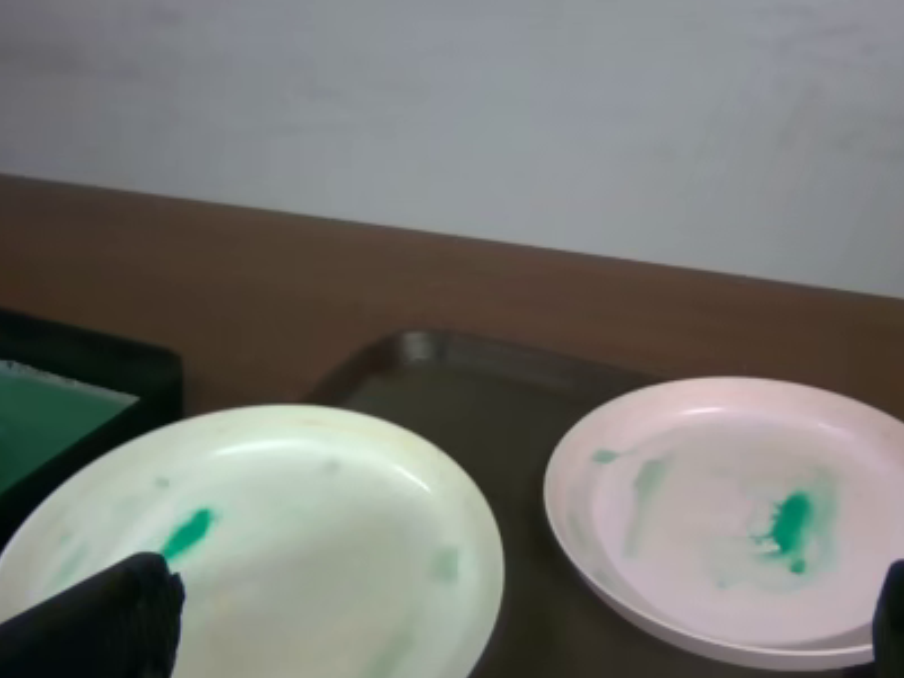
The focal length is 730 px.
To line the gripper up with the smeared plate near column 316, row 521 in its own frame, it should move 9.5 cm to the left and 14.6 cm down.
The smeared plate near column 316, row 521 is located 25.9 cm from the end effector's fingertips.
